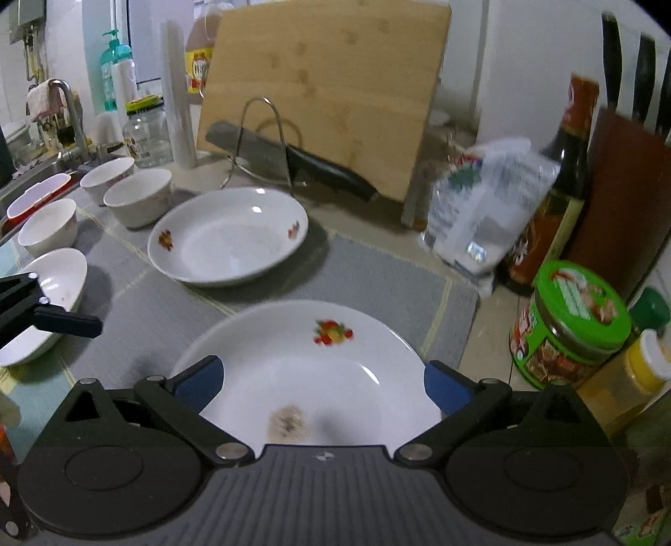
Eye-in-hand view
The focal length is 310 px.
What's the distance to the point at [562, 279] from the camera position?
0.210 m
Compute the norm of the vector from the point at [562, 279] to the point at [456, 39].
0.383 m
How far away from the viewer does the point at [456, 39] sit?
0.325 m
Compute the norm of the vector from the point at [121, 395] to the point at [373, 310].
0.234 m
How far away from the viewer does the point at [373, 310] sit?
0.285 m
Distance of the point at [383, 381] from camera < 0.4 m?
Yep
